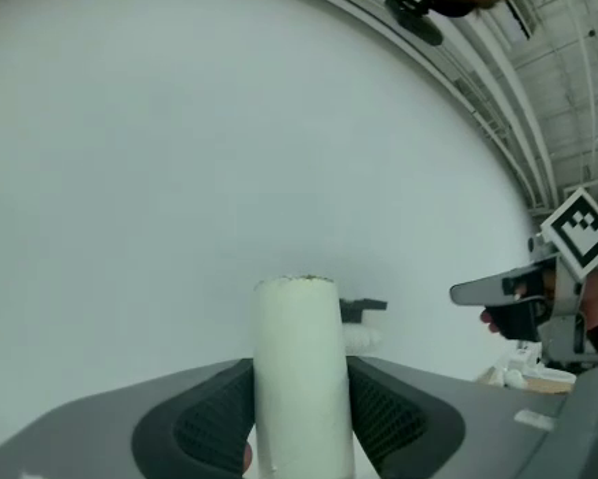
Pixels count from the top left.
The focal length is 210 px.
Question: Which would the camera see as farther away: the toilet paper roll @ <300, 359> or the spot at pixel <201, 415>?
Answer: The toilet paper roll @ <300, 359>.

